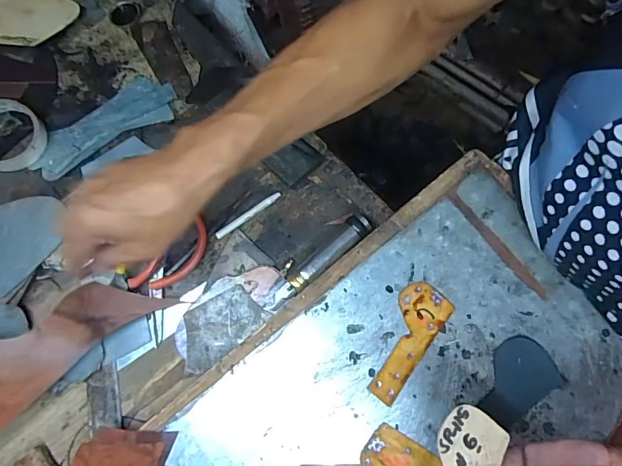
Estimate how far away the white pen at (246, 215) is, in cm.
46.4
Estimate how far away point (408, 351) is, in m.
0.402
